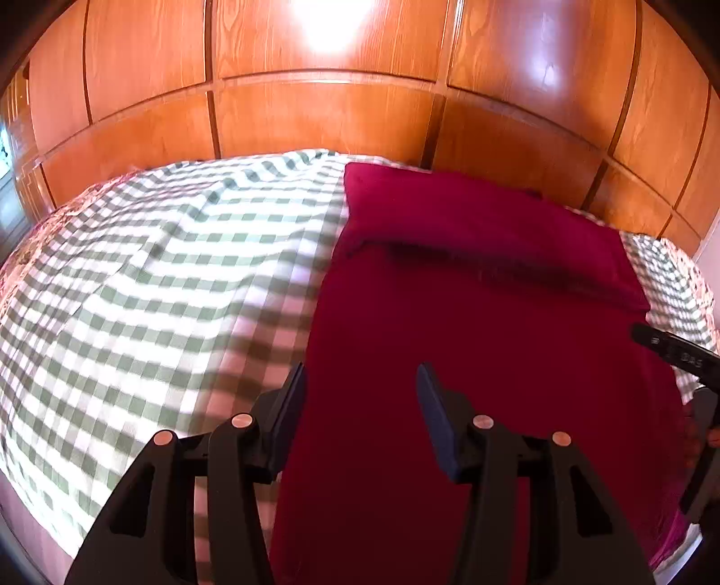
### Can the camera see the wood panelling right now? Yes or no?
Yes

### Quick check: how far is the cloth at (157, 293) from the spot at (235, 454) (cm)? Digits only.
20.1

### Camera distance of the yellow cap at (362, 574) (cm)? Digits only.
Not in view

